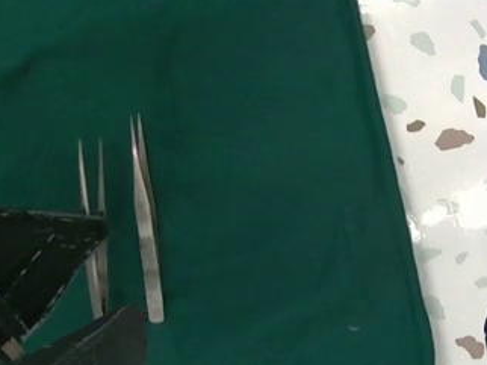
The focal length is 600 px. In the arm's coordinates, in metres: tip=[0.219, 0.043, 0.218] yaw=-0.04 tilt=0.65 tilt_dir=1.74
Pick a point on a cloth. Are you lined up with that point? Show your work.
Cloth: at (185, 3)
Going straight down, the gripper lands at: (372, 196)
Error right in the picture ≈ -0.106 m
Error up in the picture ≈ 0.108 m
Picture right, in the arm's axes = (cos(yaw), sin(yaw)) = (cos(-0.04), sin(-0.04)) = (0.999, -0.040)
Picture up, in the arm's axes = (-sin(yaw), cos(yaw)) = (0.040, 0.999)
Move = error right × picture right + error up × picture up = -0.106 × (0.999, -0.040) + 0.108 × (0.040, 0.999) = (-0.102, 0.112) m
New position = tip + move = (0.219, 0.043) + (-0.102, 0.112) = (0.117, 0.155) m
Length of the move = √((-0.102)² + 0.112²) = 0.151 m
Lined up (within 0.02 m)? 0.151 ≥ 0.02, so no
